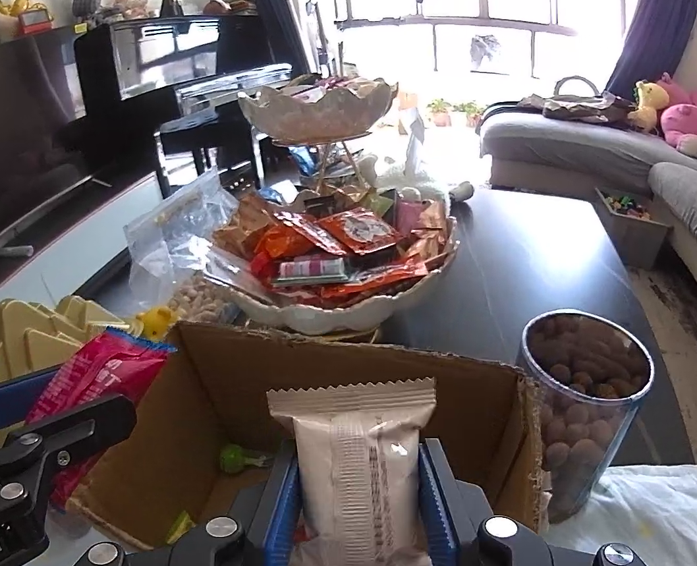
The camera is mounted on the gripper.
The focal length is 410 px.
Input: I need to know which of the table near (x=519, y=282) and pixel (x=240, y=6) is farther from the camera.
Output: Pixel (x=240, y=6).
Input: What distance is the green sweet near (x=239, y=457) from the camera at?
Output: 12.0 inches.
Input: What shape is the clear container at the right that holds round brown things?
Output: Cylindrical
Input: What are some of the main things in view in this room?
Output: Tiered snack stand, box, wrapped snacks, container of nuts, piano, sofa, soft toys
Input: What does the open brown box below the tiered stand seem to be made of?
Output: Cardboard
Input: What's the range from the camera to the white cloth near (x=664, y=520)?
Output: 8.5 inches.
